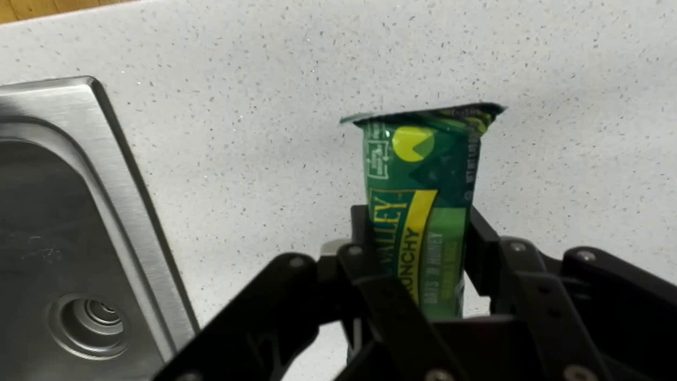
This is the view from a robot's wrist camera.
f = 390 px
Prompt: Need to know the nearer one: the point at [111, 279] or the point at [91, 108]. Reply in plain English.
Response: Should be the point at [91, 108].

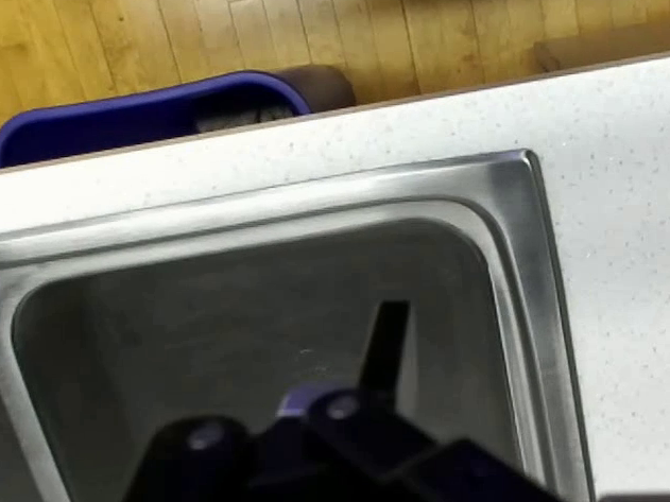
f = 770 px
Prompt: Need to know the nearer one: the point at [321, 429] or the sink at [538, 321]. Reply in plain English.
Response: Should be the point at [321, 429].

